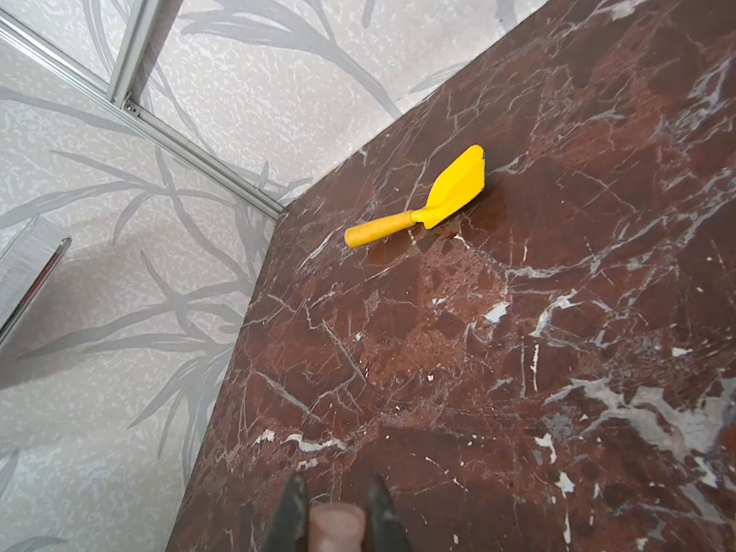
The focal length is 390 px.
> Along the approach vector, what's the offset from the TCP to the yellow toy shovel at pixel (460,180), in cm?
34.0
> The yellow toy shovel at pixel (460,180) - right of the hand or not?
Yep.
